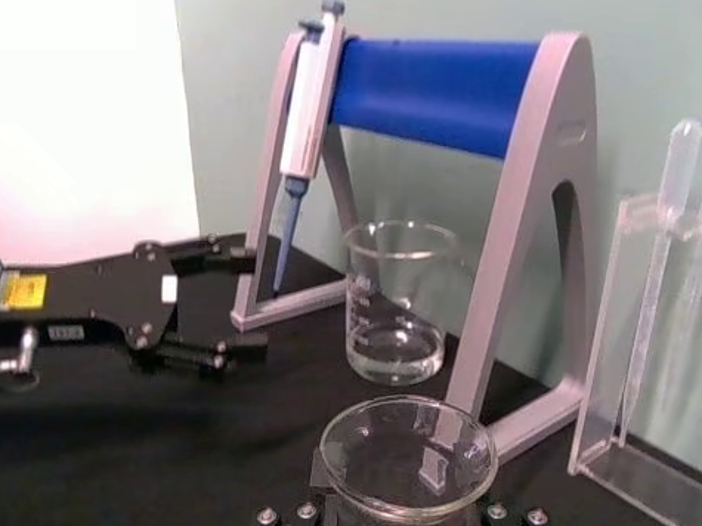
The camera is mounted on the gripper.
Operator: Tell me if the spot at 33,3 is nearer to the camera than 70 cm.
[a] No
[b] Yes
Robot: a
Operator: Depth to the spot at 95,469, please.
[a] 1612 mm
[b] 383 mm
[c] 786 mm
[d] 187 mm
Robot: b
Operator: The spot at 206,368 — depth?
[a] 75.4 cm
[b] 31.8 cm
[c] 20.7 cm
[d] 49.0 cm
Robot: b
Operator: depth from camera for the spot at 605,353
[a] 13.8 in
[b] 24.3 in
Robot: a
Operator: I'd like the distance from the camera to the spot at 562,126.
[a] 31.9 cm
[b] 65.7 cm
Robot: a
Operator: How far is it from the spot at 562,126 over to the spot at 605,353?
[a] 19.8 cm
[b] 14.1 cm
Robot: b
